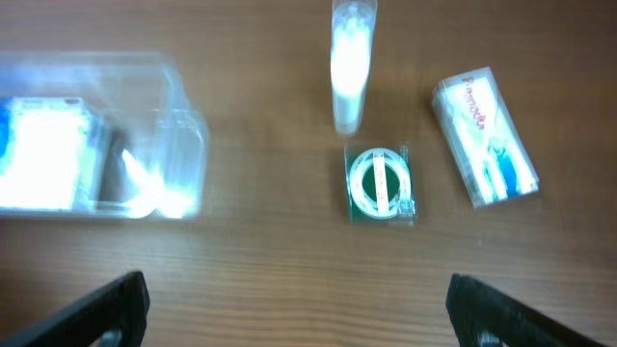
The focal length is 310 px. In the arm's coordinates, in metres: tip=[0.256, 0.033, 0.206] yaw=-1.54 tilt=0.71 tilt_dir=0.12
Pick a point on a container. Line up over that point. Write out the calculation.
Container: at (103, 129)
Where the gripper would land: (322, 269)
Gap right in the image: about -0.246 m
Gap up in the image: about 0.149 m
Image right, in the arm's axes = (cos(yaw), sin(yaw)) = (cos(-1.54), sin(-1.54)) = (0.031, -1.000)
Image up, in the arm's axes = (-sin(yaw), cos(yaw)) = (1.000, 0.031)
Move = gap right * image right + gap up * image up = -0.246 * (0.031, -1.000) + 0.149 * (1.000, 0.031) = (0.141, 0.251) m
Goal = tip + move = (0.256, 0.033) + (0.141, 0.251) = (0.397, 0.284) m
Distance to move = sqrt(0.141^2 + 0.251^2) = 0.288 m
Lined up already (within 0.02 m)? 0.288 >= 0.02, so no
